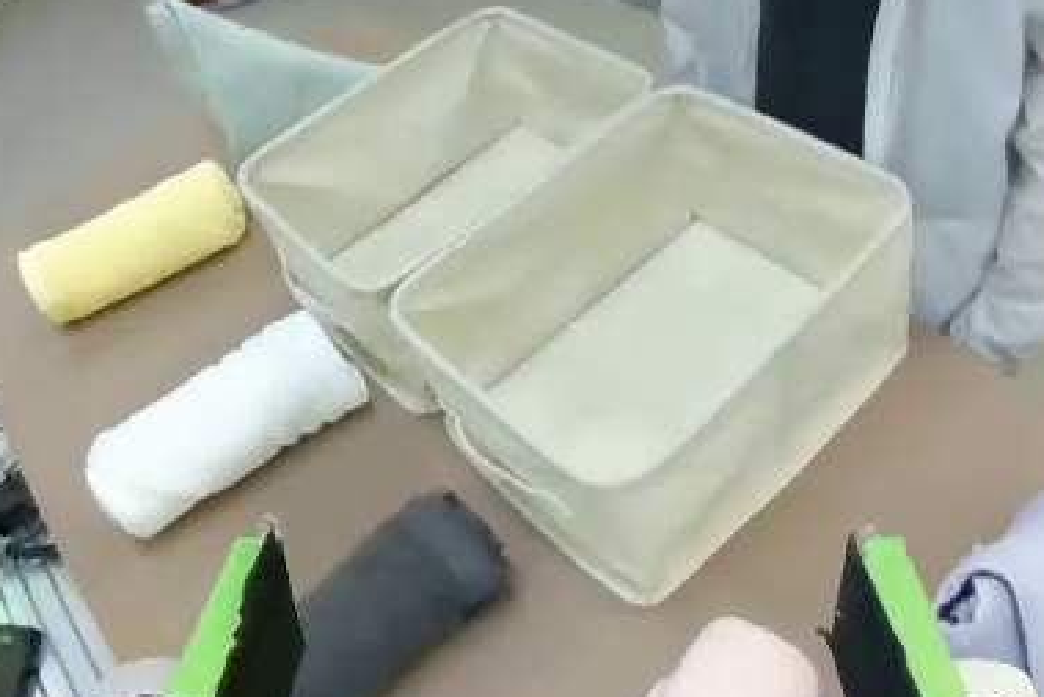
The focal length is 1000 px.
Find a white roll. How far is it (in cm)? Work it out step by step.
Pixel: (285, 384)
Edges: (190, 377), (250, 473)
Span in the image = sqrt((250 - 190)^2 + (473 - 377)^2) = 113 px
Physical span: about 8.3 cm
Distance from the camera = focal length * physical span / span in the image = 1000 * 8.3 / 113 = 73.5 cm
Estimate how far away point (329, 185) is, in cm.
83.7
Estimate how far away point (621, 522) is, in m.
0.53
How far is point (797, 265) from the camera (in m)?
0.74
